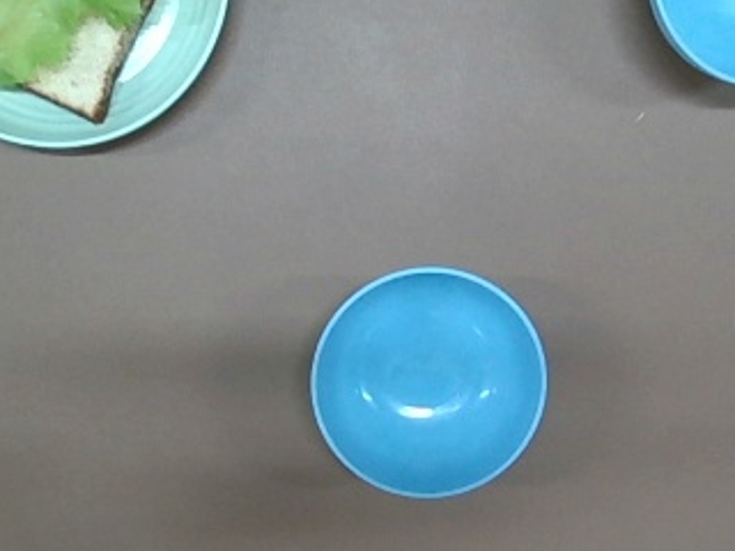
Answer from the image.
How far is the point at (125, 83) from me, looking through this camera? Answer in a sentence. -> The point at (125, 83) lies at roughly 52.3 centimetres from the camera.
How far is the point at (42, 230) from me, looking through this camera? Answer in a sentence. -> The point at (42, 230) lies at roughly 53.7 centimetres from the camera.
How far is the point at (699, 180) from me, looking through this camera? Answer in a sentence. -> The point at (699, 180) lies at roughly 54.2 centimetres from the camera.
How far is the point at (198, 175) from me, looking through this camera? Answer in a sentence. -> The point at (198, 175) lies at roughly 53.6 centimetres from the camera.
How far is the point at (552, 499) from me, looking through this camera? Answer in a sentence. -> The point at (552, 499) lies at roughly 56.3 centimetres from the camera.
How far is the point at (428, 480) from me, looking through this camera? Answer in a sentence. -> The point at (428, 480) lies at roughly 51.6 centimetres from the camera.
